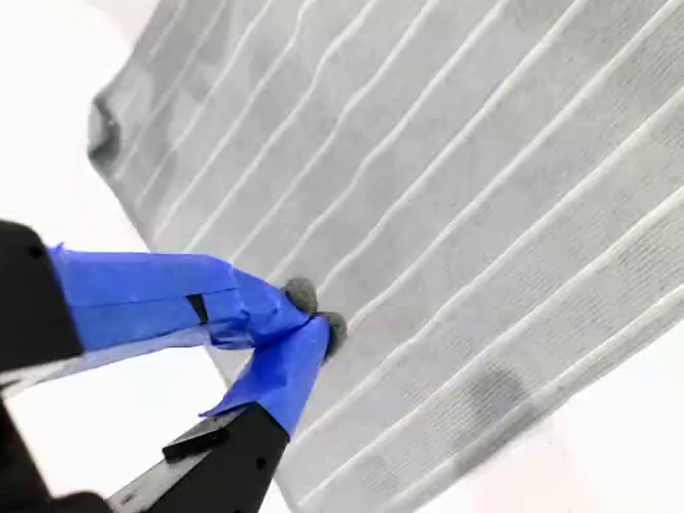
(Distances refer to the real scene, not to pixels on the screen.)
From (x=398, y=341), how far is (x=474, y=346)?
0.114ft

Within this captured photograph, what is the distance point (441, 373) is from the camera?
24.5 centimetres

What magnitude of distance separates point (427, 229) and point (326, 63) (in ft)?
0.29

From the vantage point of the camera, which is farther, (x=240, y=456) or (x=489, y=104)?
(x=489, y=104)

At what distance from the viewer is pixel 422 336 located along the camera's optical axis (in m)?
0.25

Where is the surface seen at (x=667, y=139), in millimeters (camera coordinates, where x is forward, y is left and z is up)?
(196, -110, 39)

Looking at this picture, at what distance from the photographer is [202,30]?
30.2cm

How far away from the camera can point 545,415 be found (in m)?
0.22

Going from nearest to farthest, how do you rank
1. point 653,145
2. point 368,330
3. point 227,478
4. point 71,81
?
point 227,478 → point 653,145 → point 368,330 → point 71,81

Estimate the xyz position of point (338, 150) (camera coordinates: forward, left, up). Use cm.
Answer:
(26.5, 0.2, 4.8)

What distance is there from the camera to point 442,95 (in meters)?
0.24

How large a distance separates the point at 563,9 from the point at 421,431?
17.5 cm

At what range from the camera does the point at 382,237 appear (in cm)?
25.6

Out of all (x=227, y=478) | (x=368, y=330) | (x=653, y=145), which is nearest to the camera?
(x=227, y=478)

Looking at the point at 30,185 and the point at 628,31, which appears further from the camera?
the point at 30,185

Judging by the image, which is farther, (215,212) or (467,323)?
(215,212)

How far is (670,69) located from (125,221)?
0.29 meters

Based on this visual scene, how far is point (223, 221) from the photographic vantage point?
306 millimetres

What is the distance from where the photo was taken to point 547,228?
219mm

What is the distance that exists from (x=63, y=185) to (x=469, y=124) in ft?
0.88

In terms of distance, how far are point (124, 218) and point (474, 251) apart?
0.21 meters

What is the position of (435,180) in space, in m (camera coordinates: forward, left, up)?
(0.241, -0.039, 0.031)

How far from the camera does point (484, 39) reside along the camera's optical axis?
0.743ft
